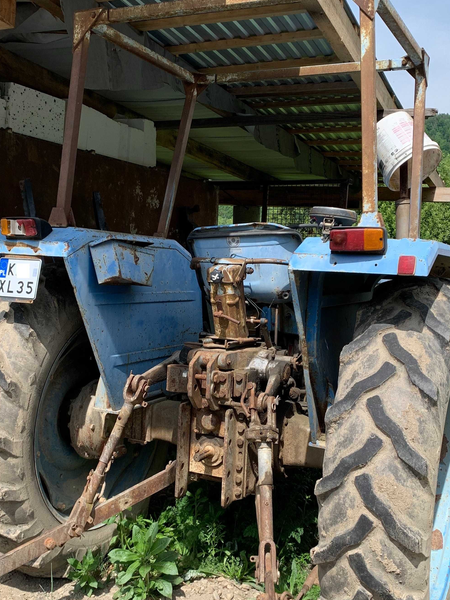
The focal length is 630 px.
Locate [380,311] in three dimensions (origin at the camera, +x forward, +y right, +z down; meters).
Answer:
(2.51, 0.62, 0.05)

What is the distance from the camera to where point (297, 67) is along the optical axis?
417 cm

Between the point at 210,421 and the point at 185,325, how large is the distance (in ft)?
2.75

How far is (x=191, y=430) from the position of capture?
2885 millimetres

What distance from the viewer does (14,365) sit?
2816 millimetres

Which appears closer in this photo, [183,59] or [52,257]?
[52,257]

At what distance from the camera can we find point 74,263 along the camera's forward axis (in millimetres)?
2729

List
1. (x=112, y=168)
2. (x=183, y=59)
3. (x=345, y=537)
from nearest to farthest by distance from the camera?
(x=345, y=537) → (x=183, y=59) → (x=112, y=168)

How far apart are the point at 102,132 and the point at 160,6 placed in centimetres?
276

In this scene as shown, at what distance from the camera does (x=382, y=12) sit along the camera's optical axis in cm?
293

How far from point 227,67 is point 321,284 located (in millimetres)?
2075

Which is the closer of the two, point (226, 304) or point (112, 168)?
point (226, 304)

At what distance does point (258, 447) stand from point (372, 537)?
72 cm

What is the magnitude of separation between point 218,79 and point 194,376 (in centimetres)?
200

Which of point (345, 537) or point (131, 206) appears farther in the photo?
point (131, 206)

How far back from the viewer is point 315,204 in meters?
8.70

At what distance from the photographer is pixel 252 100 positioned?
5437 millimetres

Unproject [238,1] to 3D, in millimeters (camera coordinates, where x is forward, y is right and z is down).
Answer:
(2806, 60, -1269)

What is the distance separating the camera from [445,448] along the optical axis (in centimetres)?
337

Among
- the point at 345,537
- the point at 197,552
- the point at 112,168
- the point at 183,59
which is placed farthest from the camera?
the point at 112,168

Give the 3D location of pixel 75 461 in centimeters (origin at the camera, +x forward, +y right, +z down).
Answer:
(332, -81, 87)

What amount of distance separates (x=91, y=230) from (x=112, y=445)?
0.97 meters

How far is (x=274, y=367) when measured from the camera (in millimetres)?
2882
